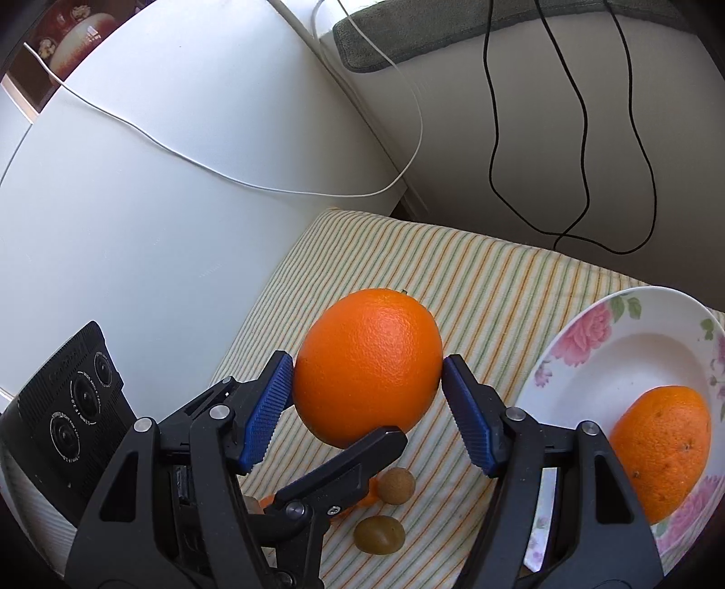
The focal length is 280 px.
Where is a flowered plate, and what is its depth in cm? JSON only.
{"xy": [577, 369], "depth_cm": 11.6}
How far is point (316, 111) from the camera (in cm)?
32.2
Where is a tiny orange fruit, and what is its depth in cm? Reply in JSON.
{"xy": [368, 364], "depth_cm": 9.3}
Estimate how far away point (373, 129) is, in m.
0.385
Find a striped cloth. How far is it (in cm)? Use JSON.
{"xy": [499, 299], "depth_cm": 18.2}
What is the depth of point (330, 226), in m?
0.328
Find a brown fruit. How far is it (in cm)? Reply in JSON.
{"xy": [396, 485], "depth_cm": 14.0}
